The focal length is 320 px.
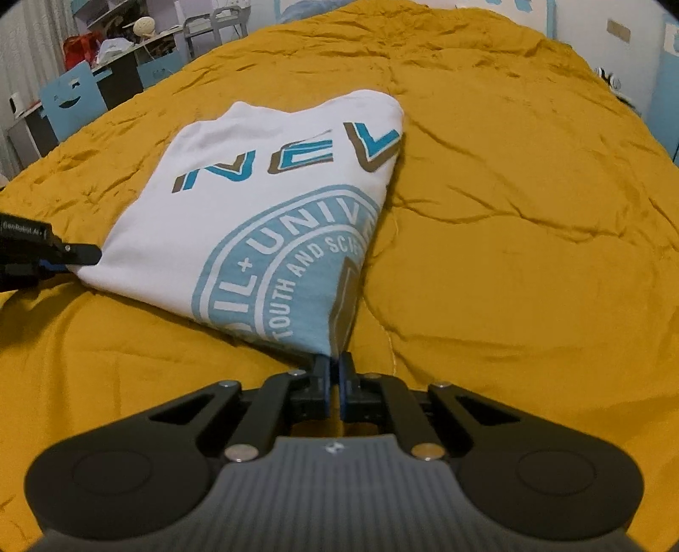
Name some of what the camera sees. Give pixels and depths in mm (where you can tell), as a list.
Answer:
- mustard bedspread (509,212): 222 mm
- blue chair (72,93)
- folded white T-shirt (254,212): 186 mm

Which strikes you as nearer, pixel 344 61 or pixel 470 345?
pixel 470 345

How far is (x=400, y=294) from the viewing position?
0.605 feet

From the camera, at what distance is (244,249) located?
16.5 centimetres

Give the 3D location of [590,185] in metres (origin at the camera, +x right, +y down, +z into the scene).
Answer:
(0.262, -0.104, 0.236)

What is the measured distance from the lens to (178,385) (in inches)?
6.13

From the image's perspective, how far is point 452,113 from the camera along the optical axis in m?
0.358

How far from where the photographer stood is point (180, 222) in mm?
205

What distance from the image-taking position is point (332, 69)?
59.4 centimetres

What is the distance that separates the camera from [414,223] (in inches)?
8.71

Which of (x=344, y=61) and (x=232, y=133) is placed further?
(x=344, y=61)

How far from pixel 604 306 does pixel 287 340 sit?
202mm

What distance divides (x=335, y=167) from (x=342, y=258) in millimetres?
94

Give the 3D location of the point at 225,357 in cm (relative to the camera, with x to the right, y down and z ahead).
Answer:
(-6.2, 3.9, 16.5)

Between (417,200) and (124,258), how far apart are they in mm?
231

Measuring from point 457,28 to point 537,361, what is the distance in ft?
4.108

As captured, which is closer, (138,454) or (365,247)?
(138,454)

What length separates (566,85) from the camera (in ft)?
1.763
